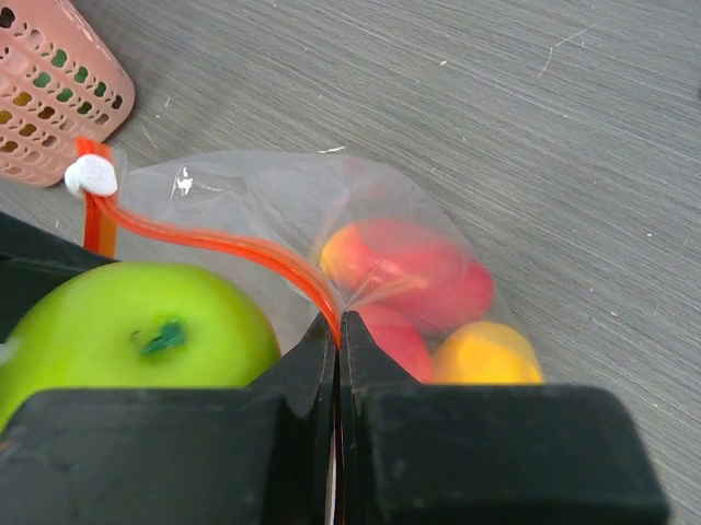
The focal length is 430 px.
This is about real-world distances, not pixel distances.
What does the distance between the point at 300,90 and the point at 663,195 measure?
1.014ft

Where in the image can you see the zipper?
(219,246)

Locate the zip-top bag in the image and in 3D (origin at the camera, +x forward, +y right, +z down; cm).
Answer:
(241,191), at (38.8, -9.3, -6.8)

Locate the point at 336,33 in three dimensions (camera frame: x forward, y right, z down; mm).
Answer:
(404, -7, -222)

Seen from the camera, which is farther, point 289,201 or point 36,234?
point 289,201

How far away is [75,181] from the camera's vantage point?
0.497 ft

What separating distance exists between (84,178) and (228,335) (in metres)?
0.09

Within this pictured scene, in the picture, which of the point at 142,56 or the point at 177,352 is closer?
the point at 177,352

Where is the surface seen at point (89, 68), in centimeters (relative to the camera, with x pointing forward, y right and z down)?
(36.9, -22.1, -17.3)

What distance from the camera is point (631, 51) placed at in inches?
13.33

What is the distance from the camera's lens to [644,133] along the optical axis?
0.32 meters

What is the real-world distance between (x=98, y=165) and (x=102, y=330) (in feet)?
0.27

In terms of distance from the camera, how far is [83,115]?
38.6cm

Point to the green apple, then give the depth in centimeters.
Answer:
[142, 317], 10.3 centimeters

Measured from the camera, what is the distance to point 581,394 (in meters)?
0.03

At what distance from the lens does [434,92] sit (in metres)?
0.37

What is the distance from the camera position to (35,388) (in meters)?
0.09

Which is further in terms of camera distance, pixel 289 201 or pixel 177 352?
pixel 289 201

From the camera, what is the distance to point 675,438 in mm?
280

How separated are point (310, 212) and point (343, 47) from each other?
163 mm

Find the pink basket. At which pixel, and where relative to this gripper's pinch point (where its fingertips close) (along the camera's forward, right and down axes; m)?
(49,104), offset (0.206, -0.244, -0.154)

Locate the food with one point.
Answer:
(416, 273)
